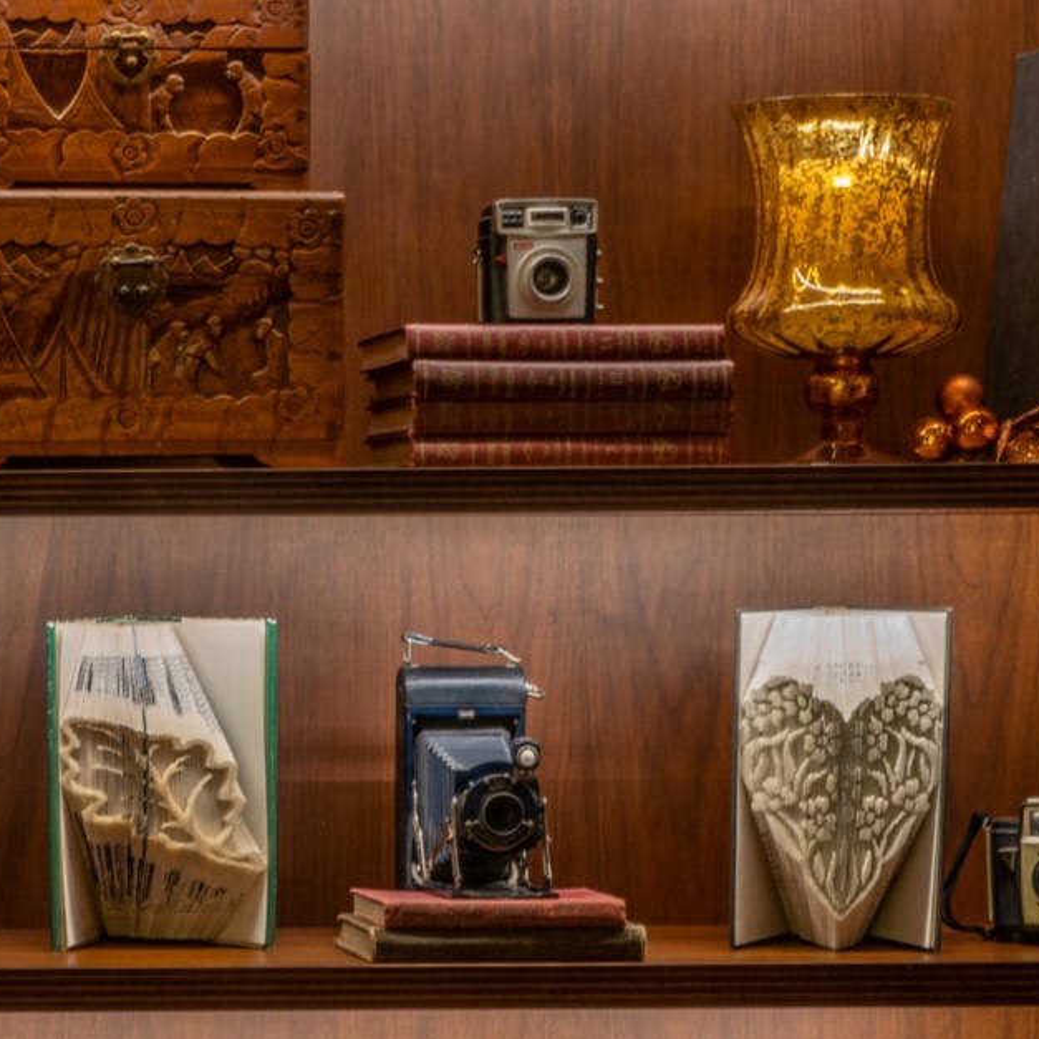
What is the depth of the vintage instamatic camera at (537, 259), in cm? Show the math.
Edges: (537, 197), (537, 322)
Real span ≈ 10.7 cm
Span in pixels = 322 − 197 = 125 px
Focal length ≈ 2590 px
Distance = focal length × real span / span in pixels = 2590 × 10.7 / 125 = 221.7 cm
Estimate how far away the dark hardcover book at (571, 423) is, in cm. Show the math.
Edges: (370, 425), (731, 418)
Real span ≈ 29.8 cm
Span in pixels = √((731 − 370)² + (425 − 418)²) = 361 px
Distance = focal length × real span / span in pixels = 2590 × 29.8 / 361 = 213.8 cm
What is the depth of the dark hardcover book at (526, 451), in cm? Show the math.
Edges: (371, 456), (729, 451)
Real span ≈ 29.6 cm
Span in pixels = √((729 − 371)² + (456 − 451)²) = 358 px
Distance = focal length × real span / span in pixels = 2590 × 29.6 / 358 = 214.1 cm
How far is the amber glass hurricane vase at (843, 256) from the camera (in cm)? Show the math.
Edges: (845, 93), (843, 464)
Real span ≈ 32.2 cm
Span in pixels = √((845 − 843)² + (464 − 93)²) = 371 px
Distance = focal length × real span / span in pixels = 2590 × 32.2 / 371 = 224.8 cm
